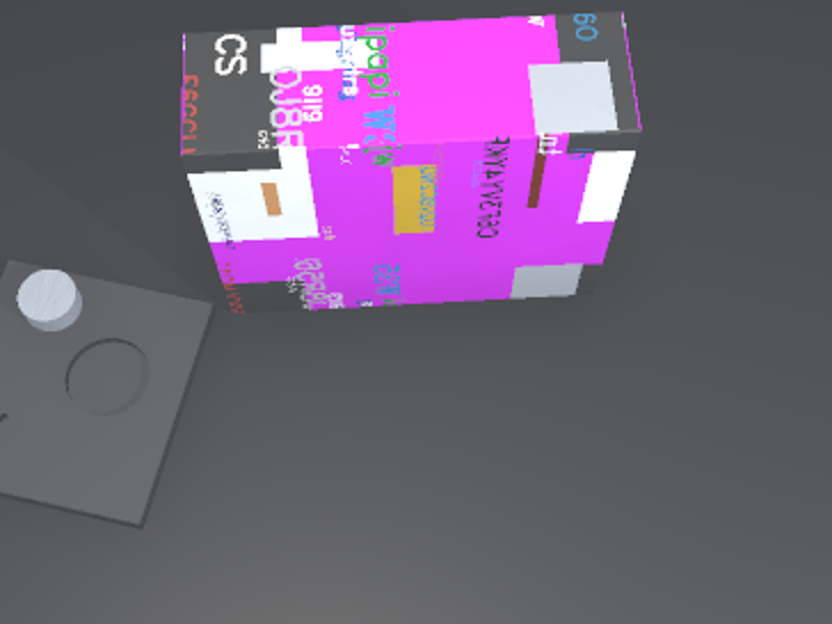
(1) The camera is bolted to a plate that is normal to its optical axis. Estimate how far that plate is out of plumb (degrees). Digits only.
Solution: 64
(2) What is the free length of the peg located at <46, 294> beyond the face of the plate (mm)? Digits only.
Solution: 11
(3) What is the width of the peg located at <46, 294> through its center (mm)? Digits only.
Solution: 27
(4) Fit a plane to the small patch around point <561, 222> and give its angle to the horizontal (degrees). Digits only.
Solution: 90
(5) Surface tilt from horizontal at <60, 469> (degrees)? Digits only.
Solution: 0
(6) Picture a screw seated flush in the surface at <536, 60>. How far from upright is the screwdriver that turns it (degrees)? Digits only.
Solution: 0
